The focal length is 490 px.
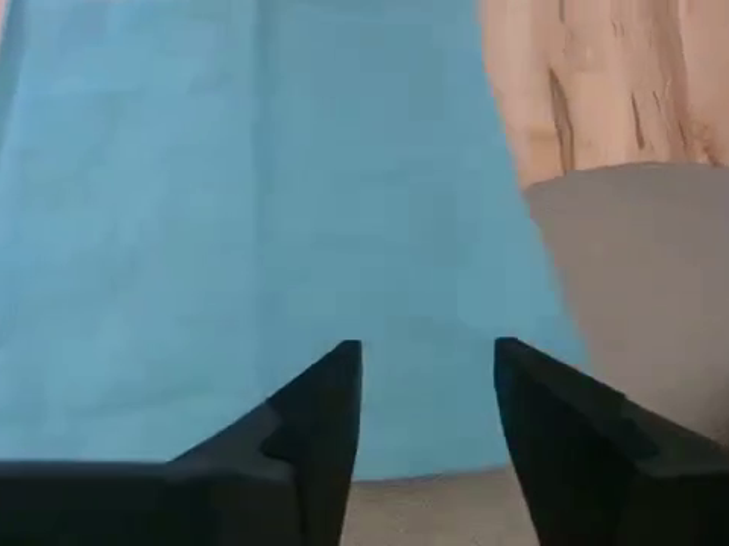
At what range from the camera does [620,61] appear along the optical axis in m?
0.260

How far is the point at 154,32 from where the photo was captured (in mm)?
257

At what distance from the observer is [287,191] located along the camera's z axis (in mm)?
223

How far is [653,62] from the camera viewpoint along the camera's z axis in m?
0.260

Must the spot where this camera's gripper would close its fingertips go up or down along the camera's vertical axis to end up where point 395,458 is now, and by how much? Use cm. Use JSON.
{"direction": "down", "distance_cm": 4.9}

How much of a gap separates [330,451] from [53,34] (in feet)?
0.918

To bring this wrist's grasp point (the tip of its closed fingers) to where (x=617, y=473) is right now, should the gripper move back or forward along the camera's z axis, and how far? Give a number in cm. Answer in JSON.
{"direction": "back", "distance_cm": 5.0}

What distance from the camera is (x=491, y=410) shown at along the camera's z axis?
0.189m

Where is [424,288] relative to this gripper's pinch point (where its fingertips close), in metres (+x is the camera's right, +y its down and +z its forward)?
(0.010, -0.013, 0.098)

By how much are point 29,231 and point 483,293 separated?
0.635 ft

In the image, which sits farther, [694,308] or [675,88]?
[675,88]

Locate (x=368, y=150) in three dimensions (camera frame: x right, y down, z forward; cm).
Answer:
(0.2, -5.8, 23.3)

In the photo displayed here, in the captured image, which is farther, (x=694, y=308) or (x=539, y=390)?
(x=694, y=308)

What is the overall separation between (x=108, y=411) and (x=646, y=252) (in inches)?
9.18

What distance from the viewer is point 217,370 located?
19.3 centimetres

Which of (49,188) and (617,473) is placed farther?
(49,188)

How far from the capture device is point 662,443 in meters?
0.059

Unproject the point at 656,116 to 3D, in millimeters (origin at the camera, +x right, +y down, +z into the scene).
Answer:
(152, -81, 246)

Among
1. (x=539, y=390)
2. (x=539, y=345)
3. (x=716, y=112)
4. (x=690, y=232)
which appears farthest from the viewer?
(x=716, y=112)

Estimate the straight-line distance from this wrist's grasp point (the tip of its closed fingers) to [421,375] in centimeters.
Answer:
8.7

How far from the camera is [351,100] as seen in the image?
9.59 inches

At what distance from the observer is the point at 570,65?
25.8 cm

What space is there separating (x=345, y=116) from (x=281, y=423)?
199 mm

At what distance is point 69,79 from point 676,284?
0.300 metres

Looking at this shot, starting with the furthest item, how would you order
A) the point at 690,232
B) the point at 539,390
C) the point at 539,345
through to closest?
the point at 690,232 → the point at 539,345 → the point at 539,390

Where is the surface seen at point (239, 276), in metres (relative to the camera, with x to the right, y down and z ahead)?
(-0.052, 0.002, 0.207)

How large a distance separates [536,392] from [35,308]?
199 mm
